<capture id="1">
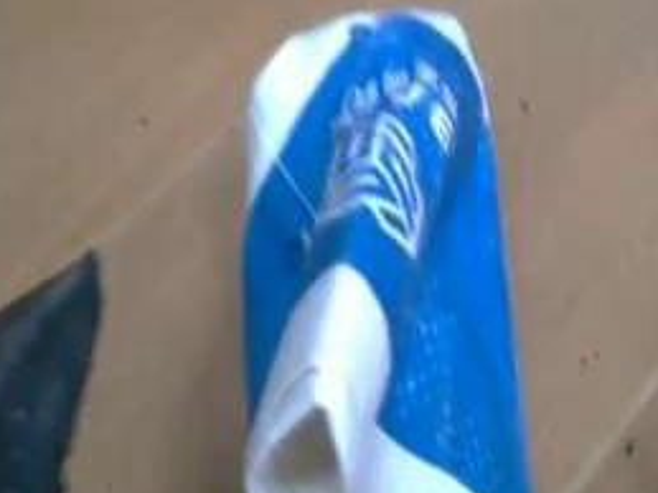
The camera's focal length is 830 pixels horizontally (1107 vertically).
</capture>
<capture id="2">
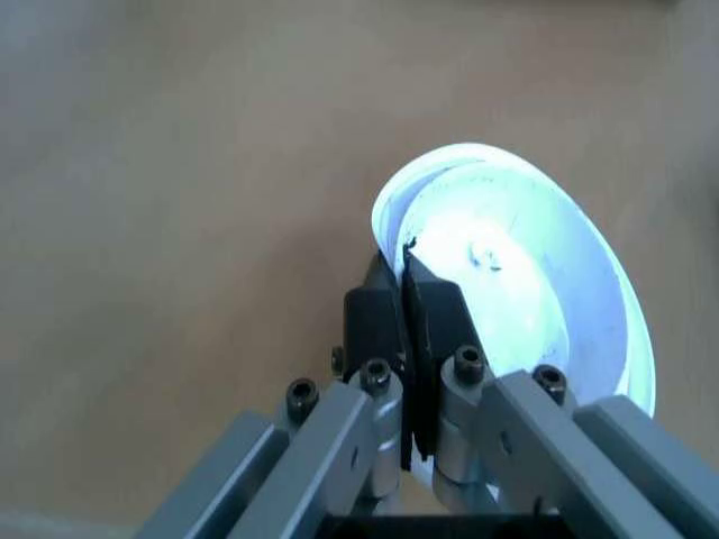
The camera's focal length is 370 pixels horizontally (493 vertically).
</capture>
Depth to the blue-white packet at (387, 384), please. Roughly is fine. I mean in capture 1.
Approximately 15 cm
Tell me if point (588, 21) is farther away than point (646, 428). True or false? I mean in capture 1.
True
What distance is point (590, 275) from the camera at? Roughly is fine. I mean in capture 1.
Approximately 23 cm
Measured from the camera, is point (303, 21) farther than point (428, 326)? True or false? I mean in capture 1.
True
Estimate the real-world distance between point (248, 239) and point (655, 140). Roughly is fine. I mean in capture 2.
Approximately 29 cm
